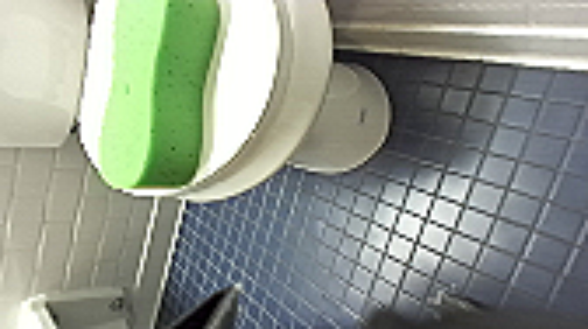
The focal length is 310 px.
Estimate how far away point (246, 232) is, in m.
0.932
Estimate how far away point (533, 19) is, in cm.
41.2
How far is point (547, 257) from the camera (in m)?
0.485
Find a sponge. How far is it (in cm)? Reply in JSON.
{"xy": [166, 29], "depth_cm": 28.9}
